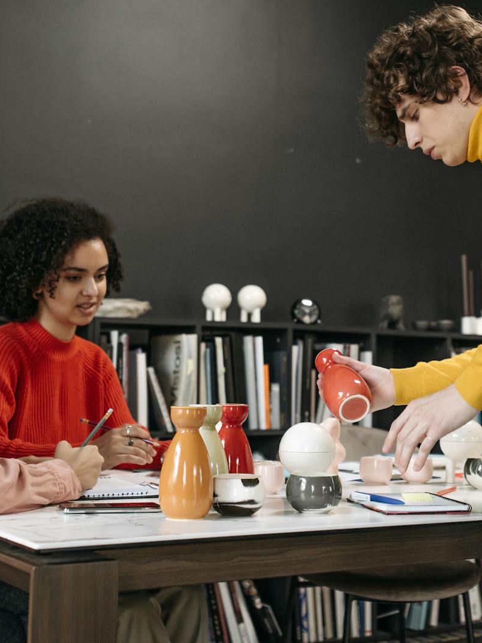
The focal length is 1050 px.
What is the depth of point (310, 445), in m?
1.813
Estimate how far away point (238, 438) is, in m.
1.998
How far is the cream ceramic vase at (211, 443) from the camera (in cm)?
188.8
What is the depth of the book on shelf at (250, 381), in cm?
386.7
